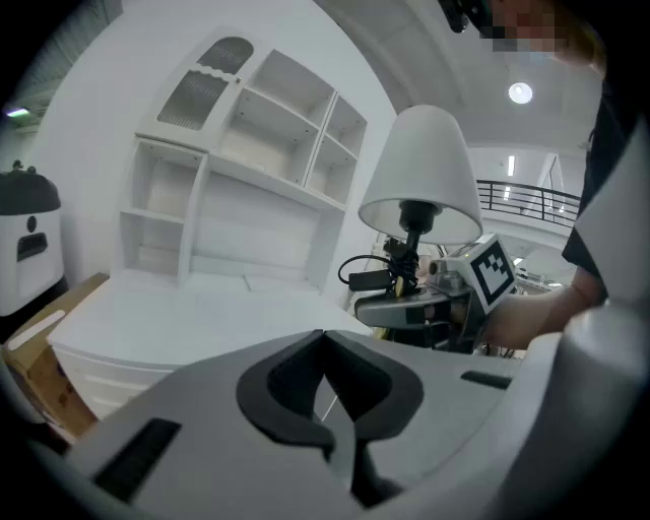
Q1. What's the 3D distance the lamp located at [421, 168] to the spot at [381, 281]?
A1. That's roughly 13.6 cm.

Q2. How far is the lamp located at [421, 168] from me, looking through this camera?
A2. It's 11.6 cm away.

Q3. What's the distance from my viewpoint to the spot at [378, 265]?
A3. Depth: 153.2 cm.

Q4. depth of the spot at [281, 138]
A4. The depth is 71.9 cm.

Q5. Which is nearer to us in this shot, the spot at [293, 167] or the spot at [411, 251]?
A5. The spot at [411, 251].

Q6. How far away does the spot at [390, 333] sit from the point where this was shot?
A6. It's 18.0 cm away.

